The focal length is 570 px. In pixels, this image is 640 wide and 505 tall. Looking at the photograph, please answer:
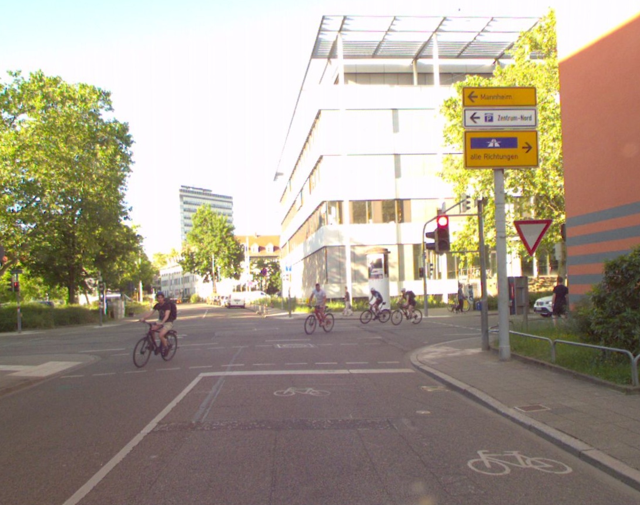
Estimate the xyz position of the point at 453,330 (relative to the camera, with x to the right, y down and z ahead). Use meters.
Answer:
(4.79, 2.82, 20.64)

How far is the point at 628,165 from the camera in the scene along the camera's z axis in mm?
14974

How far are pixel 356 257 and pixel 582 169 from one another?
3131cm

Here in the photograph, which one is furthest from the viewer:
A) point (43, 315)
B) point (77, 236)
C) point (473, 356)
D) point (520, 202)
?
point (520, 202)

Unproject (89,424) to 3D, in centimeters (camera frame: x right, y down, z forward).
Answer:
(-299, 220, 709)

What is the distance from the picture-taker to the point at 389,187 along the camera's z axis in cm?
4846

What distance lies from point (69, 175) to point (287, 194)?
4796 centimetres

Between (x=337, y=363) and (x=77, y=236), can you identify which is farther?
(x=77, y=236)

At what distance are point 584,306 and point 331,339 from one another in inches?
326

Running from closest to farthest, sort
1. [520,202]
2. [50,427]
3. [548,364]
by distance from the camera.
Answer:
1. [50,427]
2. [548,364]
3. [520,202]

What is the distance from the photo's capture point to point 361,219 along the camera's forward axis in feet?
173

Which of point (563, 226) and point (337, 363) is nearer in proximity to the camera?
point (337, 363)

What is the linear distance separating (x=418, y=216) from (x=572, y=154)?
103ft

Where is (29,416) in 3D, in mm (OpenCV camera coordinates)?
(-4200, 2346, 7876)

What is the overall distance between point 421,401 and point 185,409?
332 centimetres

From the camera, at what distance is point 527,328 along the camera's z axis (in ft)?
41.9

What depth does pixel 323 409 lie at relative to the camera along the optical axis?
296 inches

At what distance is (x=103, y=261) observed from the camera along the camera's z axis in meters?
44.9

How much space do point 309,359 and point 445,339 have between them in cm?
598

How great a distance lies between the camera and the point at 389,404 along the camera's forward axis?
790cm

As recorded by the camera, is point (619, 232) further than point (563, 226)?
No

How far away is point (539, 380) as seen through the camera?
9018 millimetres

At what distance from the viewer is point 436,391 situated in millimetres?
8907
